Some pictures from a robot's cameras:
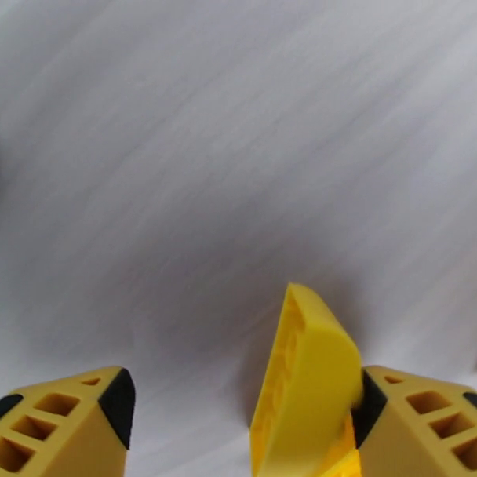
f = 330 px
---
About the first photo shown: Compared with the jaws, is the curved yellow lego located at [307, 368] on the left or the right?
right
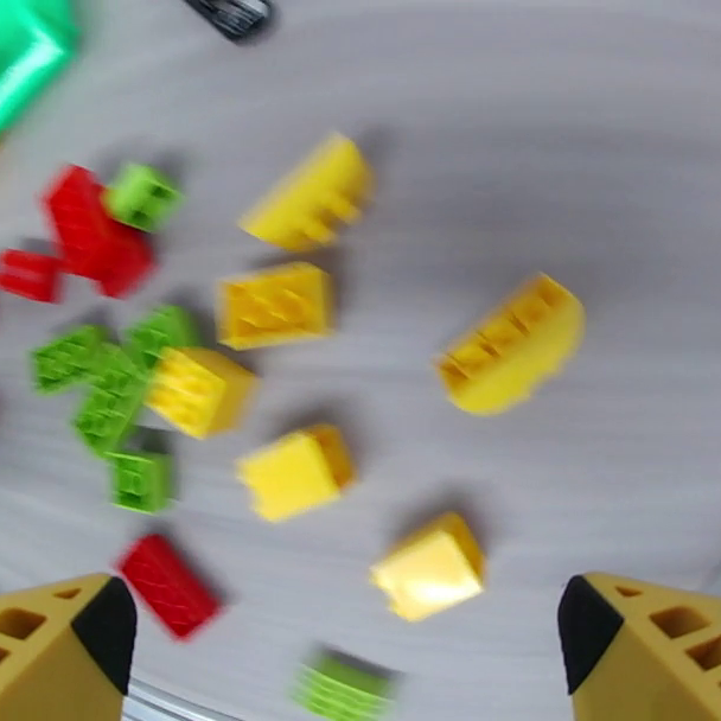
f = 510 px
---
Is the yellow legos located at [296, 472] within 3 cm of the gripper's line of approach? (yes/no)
no
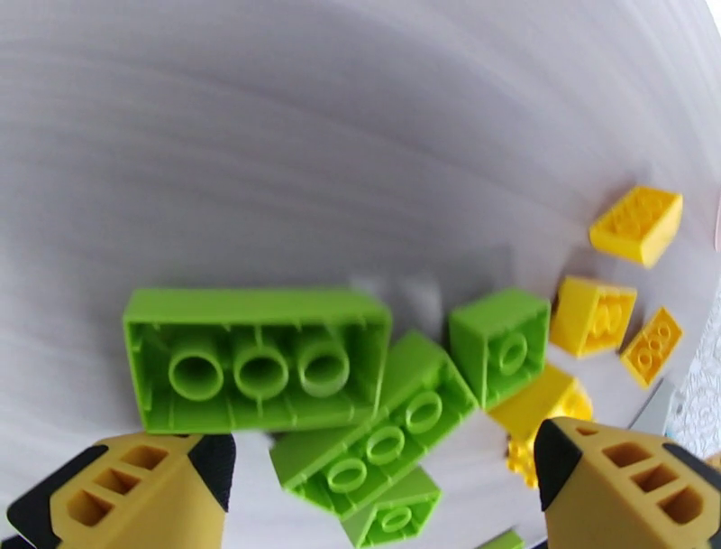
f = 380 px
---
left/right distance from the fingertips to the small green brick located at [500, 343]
4.2 cm to the right
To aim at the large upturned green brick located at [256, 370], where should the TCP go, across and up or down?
3.0 cm to the left, 2.3 cm up
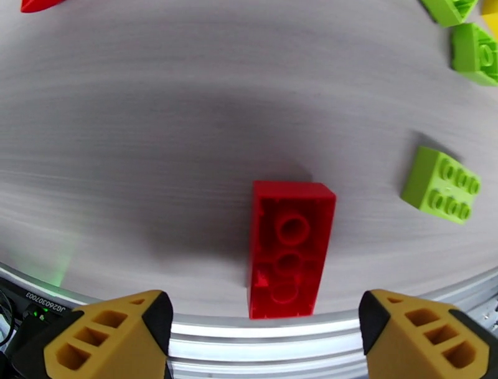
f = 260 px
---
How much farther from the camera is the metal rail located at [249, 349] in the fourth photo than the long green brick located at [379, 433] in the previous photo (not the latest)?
3.2 cm
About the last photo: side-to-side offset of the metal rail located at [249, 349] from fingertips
0.6 cm to the left
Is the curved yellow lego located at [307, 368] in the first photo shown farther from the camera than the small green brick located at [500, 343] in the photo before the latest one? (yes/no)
no
